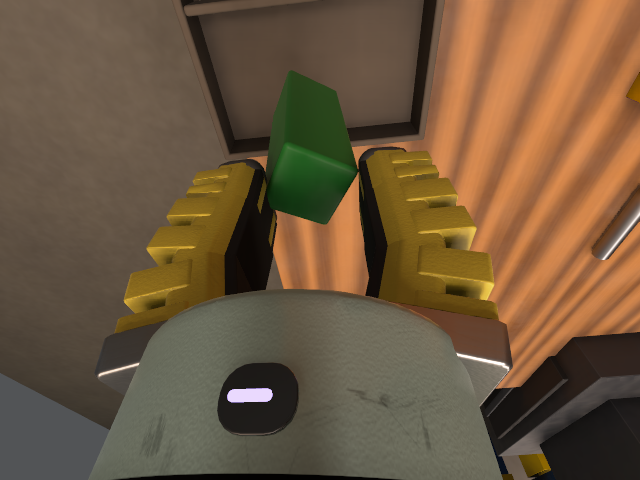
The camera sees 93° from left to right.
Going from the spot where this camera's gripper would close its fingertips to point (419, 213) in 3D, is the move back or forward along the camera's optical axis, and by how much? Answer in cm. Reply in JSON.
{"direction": "back", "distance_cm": 3.6}

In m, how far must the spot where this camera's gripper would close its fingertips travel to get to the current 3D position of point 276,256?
0.303

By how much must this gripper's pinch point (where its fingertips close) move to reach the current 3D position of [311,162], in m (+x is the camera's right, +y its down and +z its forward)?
(-0.001, -0.014, -0.008)

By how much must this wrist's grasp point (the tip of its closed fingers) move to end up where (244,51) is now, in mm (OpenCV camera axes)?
(-58, -137, 125)

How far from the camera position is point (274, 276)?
177.6cm

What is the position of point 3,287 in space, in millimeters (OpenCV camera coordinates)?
(-1828, 274, 1751)

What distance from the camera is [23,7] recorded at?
897 millimetres

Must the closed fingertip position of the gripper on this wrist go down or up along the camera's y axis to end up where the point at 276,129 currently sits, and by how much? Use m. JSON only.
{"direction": "up", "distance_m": 0.038}

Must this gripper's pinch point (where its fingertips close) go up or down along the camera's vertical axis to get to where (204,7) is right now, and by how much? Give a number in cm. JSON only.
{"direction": "up", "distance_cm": 13.9}

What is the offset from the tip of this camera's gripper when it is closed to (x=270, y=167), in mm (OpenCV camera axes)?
(-18, -16, 6)

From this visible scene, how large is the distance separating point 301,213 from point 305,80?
8.5 centimetres

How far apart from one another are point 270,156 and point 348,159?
0.127 ft

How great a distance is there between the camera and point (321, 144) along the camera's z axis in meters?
0.115

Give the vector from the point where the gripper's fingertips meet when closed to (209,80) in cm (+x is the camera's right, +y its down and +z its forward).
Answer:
(-8.4, -11.1, 12.0)

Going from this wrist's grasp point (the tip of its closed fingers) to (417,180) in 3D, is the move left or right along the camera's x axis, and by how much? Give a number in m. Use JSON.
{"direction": "right", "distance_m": 0.032}

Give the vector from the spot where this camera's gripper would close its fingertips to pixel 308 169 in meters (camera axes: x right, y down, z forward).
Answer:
(-0.002, -0.012, -0.006)

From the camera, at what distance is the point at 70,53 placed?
981mm

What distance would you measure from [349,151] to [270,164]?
0.033 m

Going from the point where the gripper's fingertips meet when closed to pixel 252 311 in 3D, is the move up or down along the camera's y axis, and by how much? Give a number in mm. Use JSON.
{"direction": "down", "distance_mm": 24}

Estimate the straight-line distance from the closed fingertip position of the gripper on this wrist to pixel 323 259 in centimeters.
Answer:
30.6
